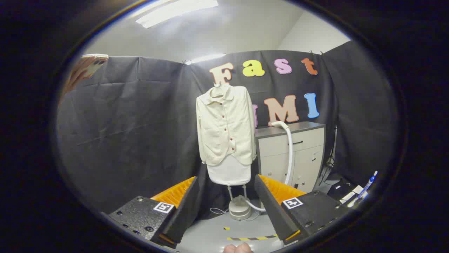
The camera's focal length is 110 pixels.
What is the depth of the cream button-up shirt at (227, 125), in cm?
81.8
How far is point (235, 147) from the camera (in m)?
0.778
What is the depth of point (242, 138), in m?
0.765
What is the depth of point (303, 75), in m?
0.918
